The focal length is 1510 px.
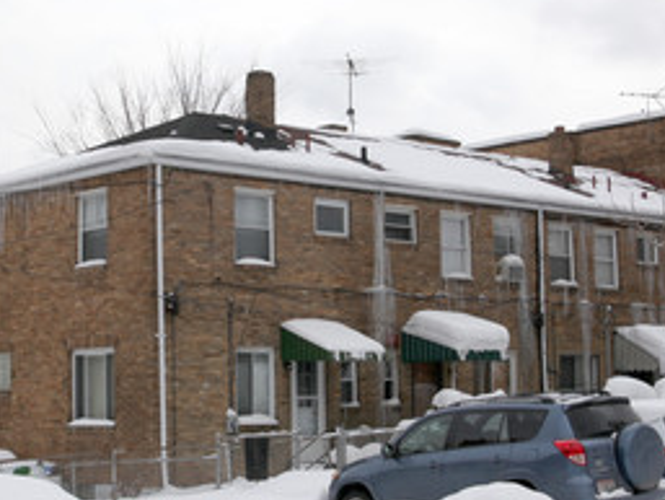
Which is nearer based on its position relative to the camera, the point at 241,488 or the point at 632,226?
the point at 241,488

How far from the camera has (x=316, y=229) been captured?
99.4 feet

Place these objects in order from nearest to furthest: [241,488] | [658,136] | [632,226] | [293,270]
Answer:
1. [241,488]
2. [293,270]
3. [632,226]
4. [658,136]

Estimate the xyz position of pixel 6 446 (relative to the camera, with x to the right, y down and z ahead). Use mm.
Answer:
(-6639, 4010, 30396)

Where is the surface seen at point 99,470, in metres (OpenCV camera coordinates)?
(-4.28, 4.04, 27.53)

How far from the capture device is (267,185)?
29.4 meters

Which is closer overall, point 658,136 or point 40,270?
point 40,270

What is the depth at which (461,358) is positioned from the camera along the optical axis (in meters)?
30.7

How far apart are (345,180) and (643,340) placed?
9653mm

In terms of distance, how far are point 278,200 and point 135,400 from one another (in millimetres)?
4922

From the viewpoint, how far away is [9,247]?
101ft

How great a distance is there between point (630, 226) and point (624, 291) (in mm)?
1680

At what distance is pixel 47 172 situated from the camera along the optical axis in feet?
98.0

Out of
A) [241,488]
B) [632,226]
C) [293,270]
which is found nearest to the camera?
[241,488]

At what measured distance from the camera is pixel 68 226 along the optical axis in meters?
29.4

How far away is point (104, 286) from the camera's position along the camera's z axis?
28489 mm

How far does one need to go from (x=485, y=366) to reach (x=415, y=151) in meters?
6.82

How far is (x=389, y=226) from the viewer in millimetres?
31832

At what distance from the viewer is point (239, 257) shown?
28777 mm

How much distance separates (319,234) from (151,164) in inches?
165

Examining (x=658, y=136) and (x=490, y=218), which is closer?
(x=490, y=218)

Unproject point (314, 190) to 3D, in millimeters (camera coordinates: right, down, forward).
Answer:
(-369, -1194, 30248)

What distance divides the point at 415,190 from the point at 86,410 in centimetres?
841
